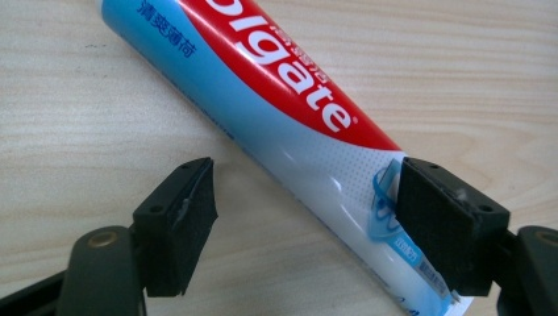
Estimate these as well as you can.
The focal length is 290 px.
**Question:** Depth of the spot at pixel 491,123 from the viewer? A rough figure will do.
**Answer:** Its depth is about 15 cm.

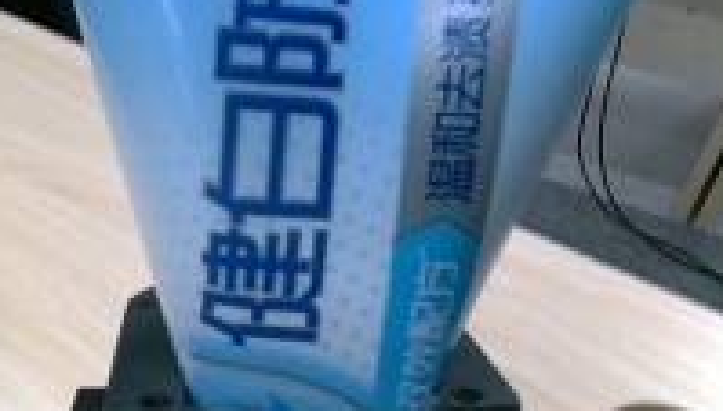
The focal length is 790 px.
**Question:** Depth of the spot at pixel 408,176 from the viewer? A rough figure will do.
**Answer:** Its depth is about 7 cm.

